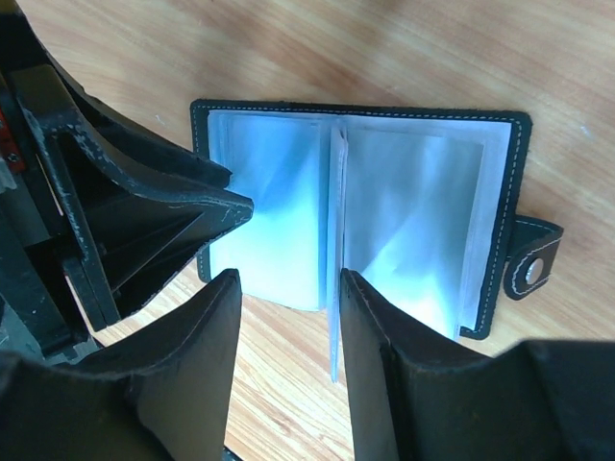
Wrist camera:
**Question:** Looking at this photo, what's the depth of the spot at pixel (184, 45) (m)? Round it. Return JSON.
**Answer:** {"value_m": 0.20}

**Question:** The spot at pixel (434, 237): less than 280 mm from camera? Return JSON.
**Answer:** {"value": true}

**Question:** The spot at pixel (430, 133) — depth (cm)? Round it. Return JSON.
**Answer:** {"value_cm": 17}

